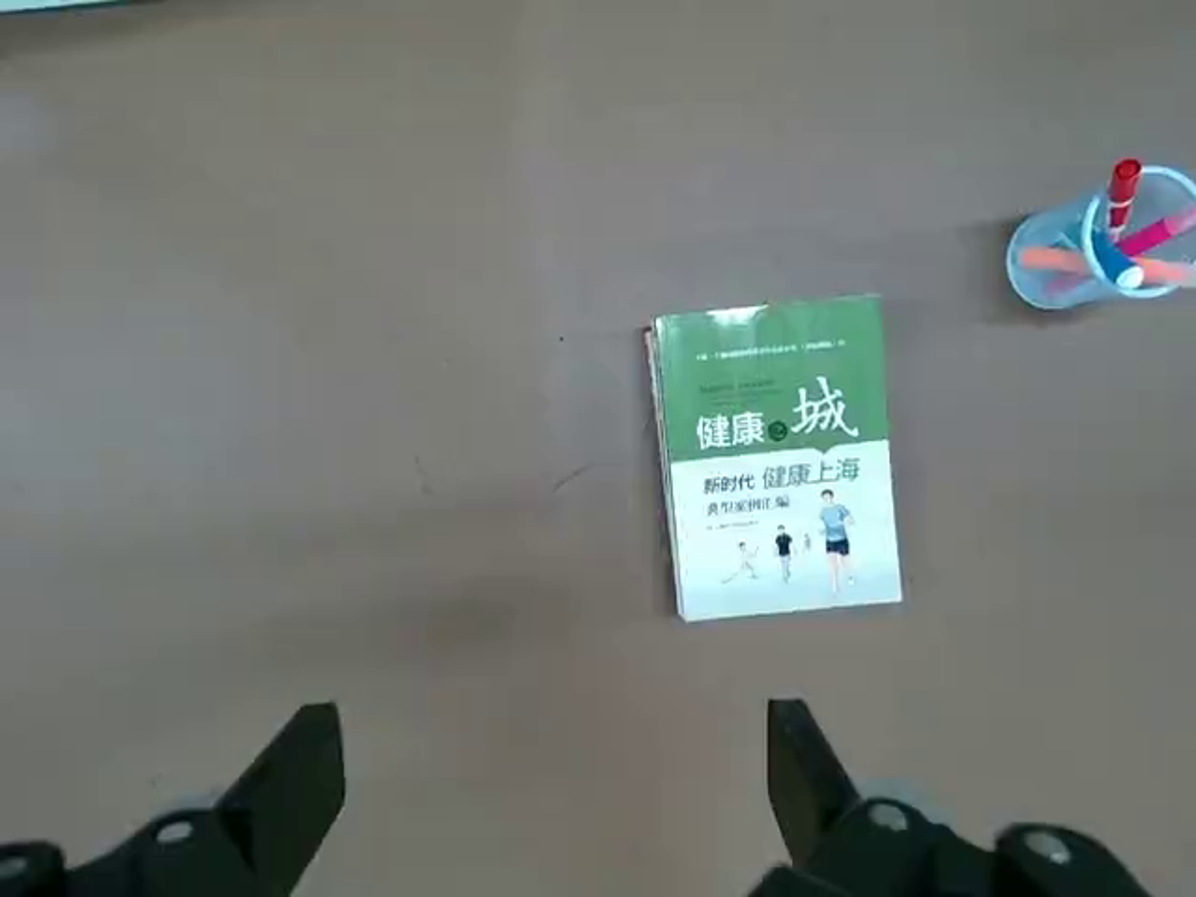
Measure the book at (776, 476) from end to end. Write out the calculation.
Physical size ~ 24.0 cm
Opposite edges: (761, 305), (789, 612)
Apparent size = sqrt((789 - 761)**2 + (612 - 305)**2) = 308 px
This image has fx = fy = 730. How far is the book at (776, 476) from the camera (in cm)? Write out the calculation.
Depth = focal length * physical size / apparent size = 730 * 24.0 / 308 = 56.9 cm
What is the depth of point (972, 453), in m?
0.604
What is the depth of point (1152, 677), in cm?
61.7
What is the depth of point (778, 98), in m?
0.585
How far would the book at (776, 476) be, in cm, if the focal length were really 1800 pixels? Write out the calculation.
Depth = focal length * physical size / apparent size = 1800 * 24.0 / 308 = 140.3 cm
